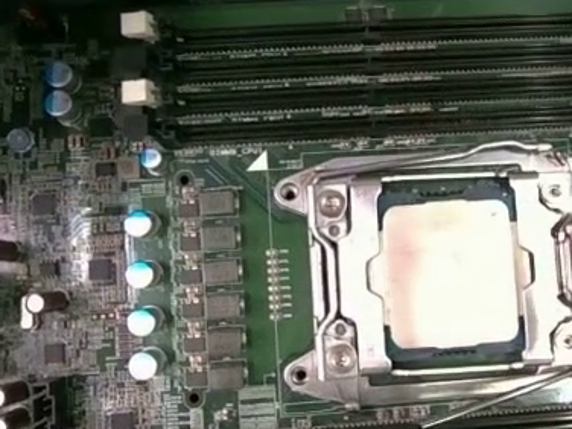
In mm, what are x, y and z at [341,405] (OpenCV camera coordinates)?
(17, 58, 182)

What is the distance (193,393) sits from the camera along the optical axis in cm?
18.6

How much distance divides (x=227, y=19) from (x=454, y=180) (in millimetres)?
89

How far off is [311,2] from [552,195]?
99 mm

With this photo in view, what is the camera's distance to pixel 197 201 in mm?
191

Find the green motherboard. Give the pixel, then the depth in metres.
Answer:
[248,318], 0.187 metres

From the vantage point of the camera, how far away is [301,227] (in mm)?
189

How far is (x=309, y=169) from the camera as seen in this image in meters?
0.190

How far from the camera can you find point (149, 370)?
17.9 centimetres

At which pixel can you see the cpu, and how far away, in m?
(452, 263), 0.178 m

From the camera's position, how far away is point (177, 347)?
0.616ft

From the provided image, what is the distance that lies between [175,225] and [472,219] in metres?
0.091

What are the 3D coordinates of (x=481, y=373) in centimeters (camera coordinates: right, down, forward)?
(5.9, 4.8, 17.8)

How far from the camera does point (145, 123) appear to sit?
0.576 feet

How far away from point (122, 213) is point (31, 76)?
0.053 metres

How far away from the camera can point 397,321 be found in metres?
0.178
